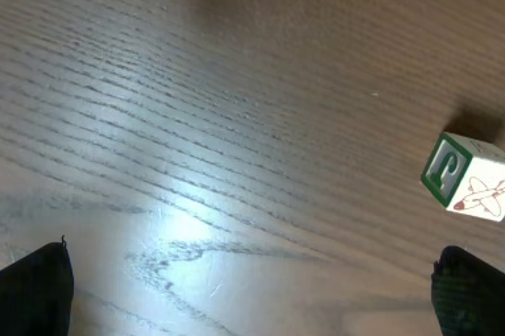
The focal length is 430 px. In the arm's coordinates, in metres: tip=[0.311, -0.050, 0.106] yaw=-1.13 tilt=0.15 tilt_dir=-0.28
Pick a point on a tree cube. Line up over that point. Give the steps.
Tree cube: pixel (475, 175)
Where the gripper would land: (226, 104)
Gap right in the image ≈ 0.112 m
Gap up in the image ≈ -0.026 m
Image right, in the arm's axes = (cos(yaw), sin(yaw)) = (cos(-1.13), sin(-1.13)) = (0.427, -0.904)
Image up, in the arm's axes = (-sin(yaw), cos(yaw)) = (0.904, 0.427)
Move = gap right * image right + gap up * image up = 0.112 * (0.427, -0.904) + (-0.026) * (0.904, 0.427) = (0.024, -0.112) m
Target = tip + move = (0.311, -0.050) + (0.024, -0.112) = (0.335, -0.162) m
Length of the move = sqrt(0.024^2 + (-0.112)^2) = 0.115 m
Lined up before moving (within 0.02 m)? 0.115 >= 0.02, so no
